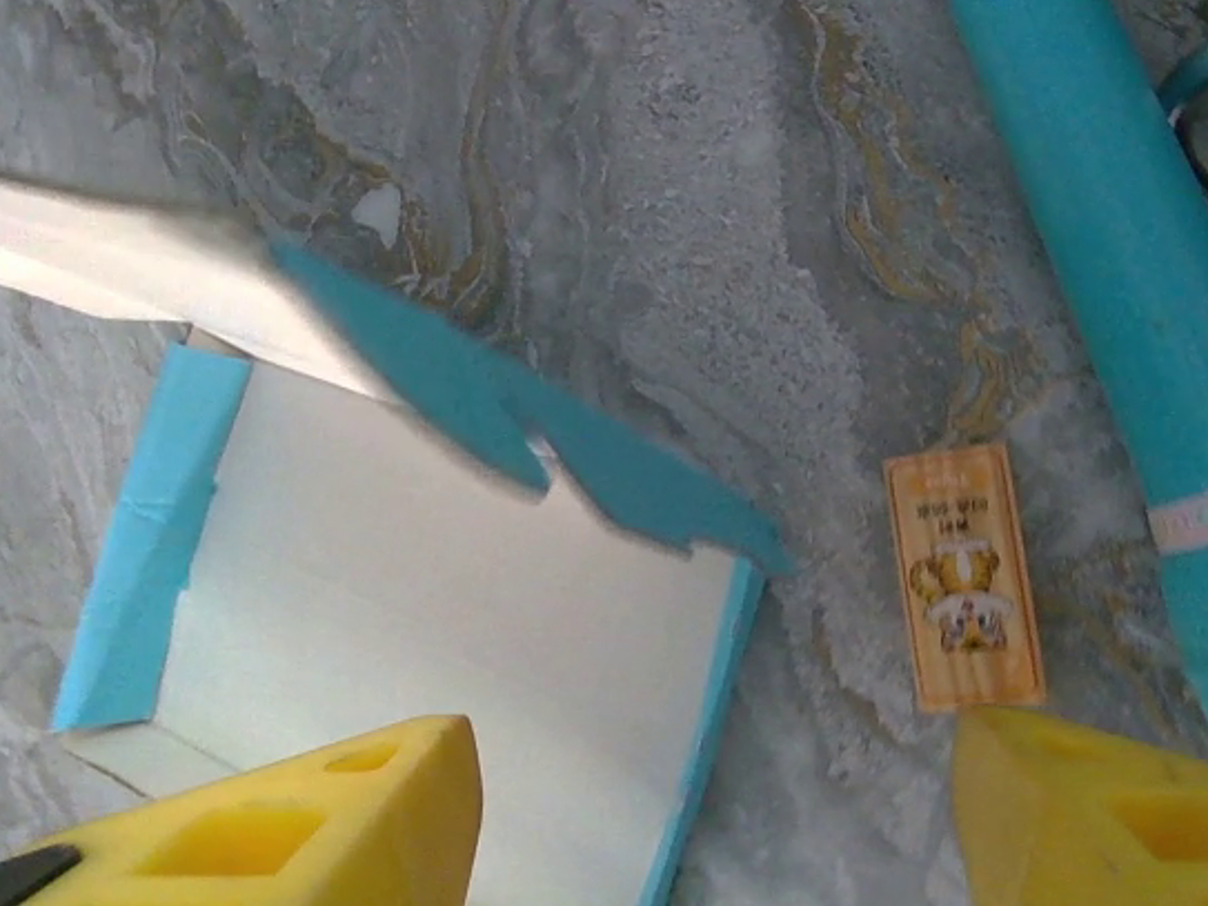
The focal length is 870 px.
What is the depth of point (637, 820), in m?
0.237
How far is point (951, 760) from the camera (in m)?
0.212
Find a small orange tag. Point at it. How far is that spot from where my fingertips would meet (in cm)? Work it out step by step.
Where the fingertips would meet: pixel (715, 750), depth ≈ 9.3 cm
Small orange tag: pixel (973, 626), depth ≈ 20.0 cm
Forward = object depth − fingertip depth = 20.0 − 9.3 = 10.7 cm
Right of the fingertips ≈ 6.1 cm
Down from the fingertips ≈ 1.2 cm
Total distance = √(forward² + right² + down²) = √(10.7² + 6.1² + 1.2²) = 12.4 cm
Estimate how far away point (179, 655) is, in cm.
29.6
